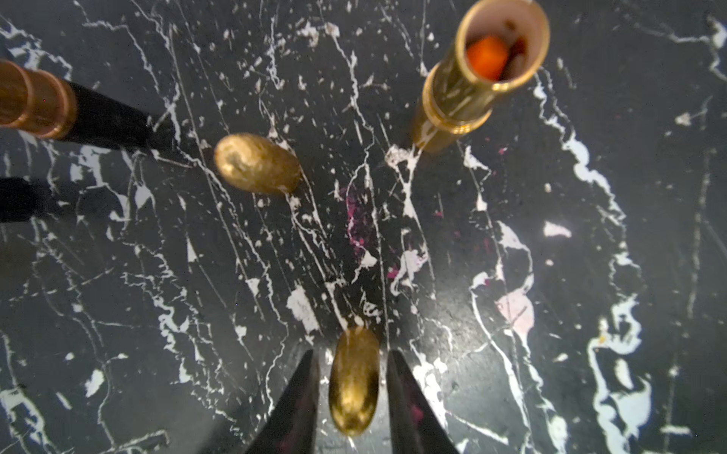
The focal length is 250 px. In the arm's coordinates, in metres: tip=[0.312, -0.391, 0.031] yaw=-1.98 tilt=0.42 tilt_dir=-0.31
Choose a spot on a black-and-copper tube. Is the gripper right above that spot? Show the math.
Black-and-copper tube: pixel (59, 106)
Spot straight below the gripper: (355, 365)
Offset right in the image ≈ -0.099 m
Offset up in the image ≈ 0.087 m
Image right, in the arm's axes = (cos(yaw), sin(yaw)) = (cos(-1.98), sin(-1.98)) = (-0.398, -0.917)
Image up, in the arm's axes = (-sin(yaw), cos(yaw)) = (0.917, -0.398)
Move = offset right * image right + offset up * image up = -0.099 * (-0.398, -0.917) + 0.087 * (0.917, -0.398) = (0.119, 0.056) m
Goal = tip + move = (0.312, -0.391) + (0.119, 0.056) = (0.431, -0.335) m
Length of the move = sqrt(0.119^2 + 0.056^2) = 0.132 m
Lined up (within 0.02 m)? 0.132 >= 0.02, so no
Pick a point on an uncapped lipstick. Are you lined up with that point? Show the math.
Uncapped lipstick: pixel (472, 86)
Spot straight below the gripper: (355, 365)
Offset right in the image ≈ 0.027 m
Offset up in the image ≈ 0.079 m
Image right, in the arm's axes = (cos(yaw), sin(yaw)) = (cos(-1.98), sin(-1.98)) = (-0.398, -0.917)
Image up, in the arm's axes = (-sin(yaw), cos(yaw)) = (0.917, -0.398)
Move = offset right * image right + offset up * image up = 0.027 * (-0.398, -0.917) + 0.079 * (0.917, -0.398) = (0.062, -0.056) m
Goal = tip + move = (0.312, -0.391) + (0.062, -0.056) = (0.374, -0.447) m
Length of the move = sqrt(0.062^2 + (-0.056)^2) = 0.084 m
Lined up (within 0.02 m)? 0.084 >= 0.02, so no
